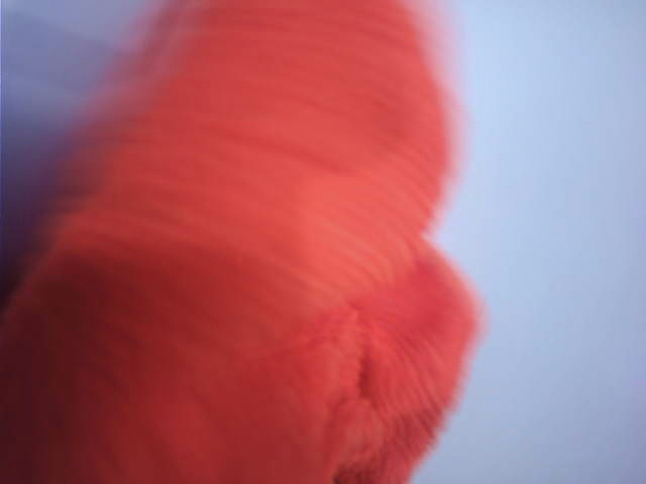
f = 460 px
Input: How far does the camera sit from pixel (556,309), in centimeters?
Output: 19.3
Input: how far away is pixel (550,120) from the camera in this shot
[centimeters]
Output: 14.9
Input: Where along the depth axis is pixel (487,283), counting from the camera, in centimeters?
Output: 15.5
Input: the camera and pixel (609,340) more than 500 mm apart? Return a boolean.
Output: False
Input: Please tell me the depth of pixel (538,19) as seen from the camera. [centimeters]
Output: 13.3
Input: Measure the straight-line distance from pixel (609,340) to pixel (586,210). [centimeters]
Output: 10.1
